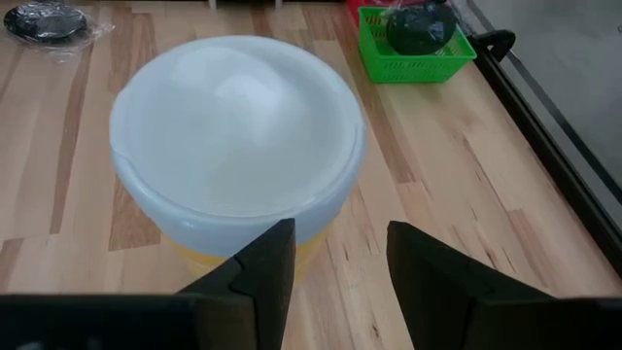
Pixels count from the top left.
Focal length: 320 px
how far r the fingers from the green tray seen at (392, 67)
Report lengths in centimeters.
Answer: 39 centimeters.
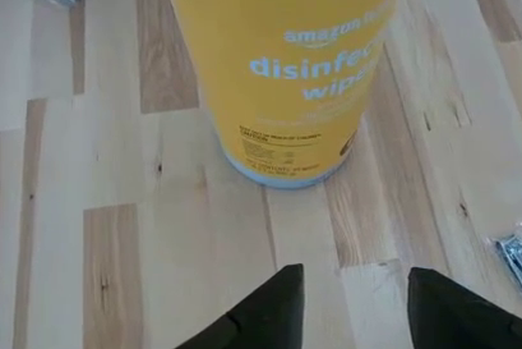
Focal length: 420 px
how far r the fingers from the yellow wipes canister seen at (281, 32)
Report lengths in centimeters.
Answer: 10 centimeters.
